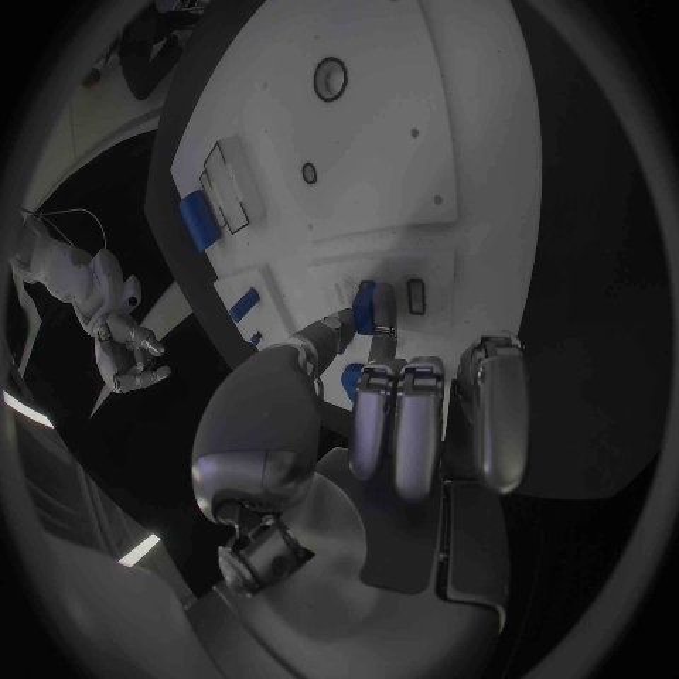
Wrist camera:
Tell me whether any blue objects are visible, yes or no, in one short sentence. Yes, there are blue objects in view.
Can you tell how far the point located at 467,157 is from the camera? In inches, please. 2.7 inches
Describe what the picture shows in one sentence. A dim fisheye view looks past a robotic hand with metallic fingers toward a pale work surface holding several blue objects, with another robotic arm and hand off to the left.
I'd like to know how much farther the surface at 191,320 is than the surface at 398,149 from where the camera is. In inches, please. 44.0 inches
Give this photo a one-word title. Robotics
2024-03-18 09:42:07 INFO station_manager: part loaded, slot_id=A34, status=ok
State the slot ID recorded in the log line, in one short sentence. The slot ID is A34.
